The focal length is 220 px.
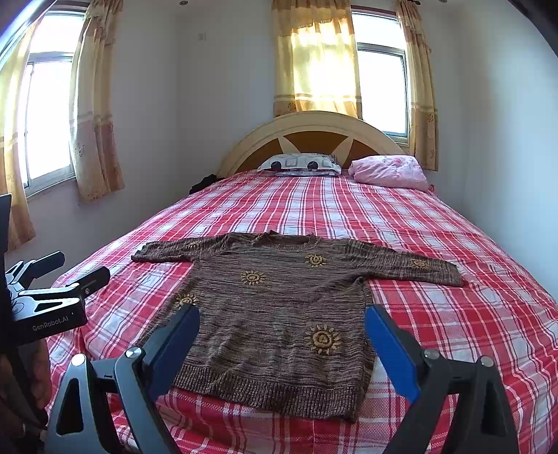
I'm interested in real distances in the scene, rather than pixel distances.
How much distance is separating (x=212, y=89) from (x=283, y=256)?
2051mm

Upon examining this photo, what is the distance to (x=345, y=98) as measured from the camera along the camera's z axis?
5.481 feet

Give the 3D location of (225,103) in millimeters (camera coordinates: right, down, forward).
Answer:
(-517, -1209, 1902)

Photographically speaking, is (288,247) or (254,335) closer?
(254,335)

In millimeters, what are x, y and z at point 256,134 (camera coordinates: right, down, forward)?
(-207, -855, 1934)

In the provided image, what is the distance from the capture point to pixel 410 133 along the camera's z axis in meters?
1.580

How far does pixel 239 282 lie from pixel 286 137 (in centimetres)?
168.2

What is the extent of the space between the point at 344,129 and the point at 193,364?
6.280 feet

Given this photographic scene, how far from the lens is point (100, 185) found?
1170 millimetres

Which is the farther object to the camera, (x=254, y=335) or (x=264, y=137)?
(x=264, y=137)

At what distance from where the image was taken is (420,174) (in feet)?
4.273

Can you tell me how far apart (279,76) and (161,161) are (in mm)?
1349

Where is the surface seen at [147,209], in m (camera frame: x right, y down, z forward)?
(-1.177, -0.182, 1.765)

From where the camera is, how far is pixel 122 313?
1.227 ft

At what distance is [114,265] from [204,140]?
1.836 metres

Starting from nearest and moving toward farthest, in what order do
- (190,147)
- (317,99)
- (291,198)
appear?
(291,198)
(317,99)
(190,147)

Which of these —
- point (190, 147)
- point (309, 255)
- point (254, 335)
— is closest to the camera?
point (254, 335)

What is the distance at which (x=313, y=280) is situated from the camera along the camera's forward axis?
46.9 centimetres

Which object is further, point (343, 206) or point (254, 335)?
point (343, 206)

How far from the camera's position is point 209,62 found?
5.713 ft

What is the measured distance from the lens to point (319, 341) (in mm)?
307

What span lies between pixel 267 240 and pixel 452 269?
0.530 metres

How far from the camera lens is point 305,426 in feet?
0.637
